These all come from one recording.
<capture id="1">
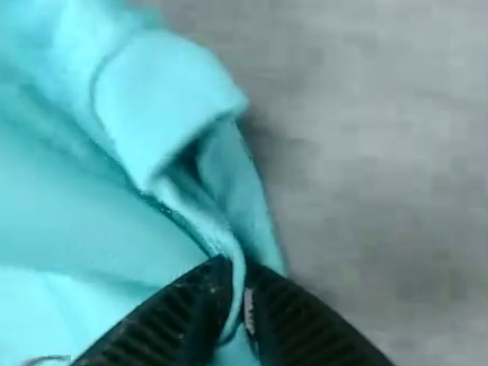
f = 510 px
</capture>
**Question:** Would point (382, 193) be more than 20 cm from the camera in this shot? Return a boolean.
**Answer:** False

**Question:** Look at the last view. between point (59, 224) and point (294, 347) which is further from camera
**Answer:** Point (59, 224)

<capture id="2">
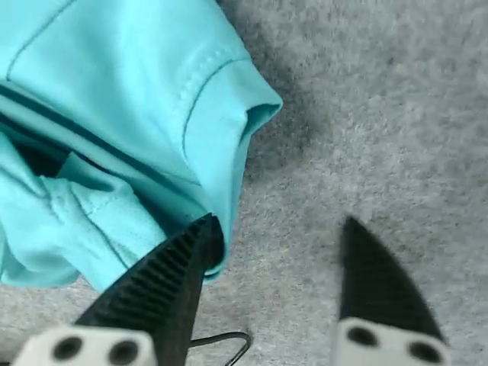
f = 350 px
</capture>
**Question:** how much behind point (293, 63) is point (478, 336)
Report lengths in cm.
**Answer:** ~6.9 cm

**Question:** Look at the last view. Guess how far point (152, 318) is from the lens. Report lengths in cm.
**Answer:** ~8.6 cm

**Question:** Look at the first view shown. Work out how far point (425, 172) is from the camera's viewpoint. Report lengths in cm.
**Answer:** ~12.9 cm

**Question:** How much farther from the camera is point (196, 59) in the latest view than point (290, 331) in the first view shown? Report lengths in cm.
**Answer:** 2.5 cm

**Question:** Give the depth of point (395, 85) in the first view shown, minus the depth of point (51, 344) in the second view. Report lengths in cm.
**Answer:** 5.1 cm

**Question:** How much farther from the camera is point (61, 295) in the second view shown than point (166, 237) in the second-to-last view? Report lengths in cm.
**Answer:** 10.2 cm

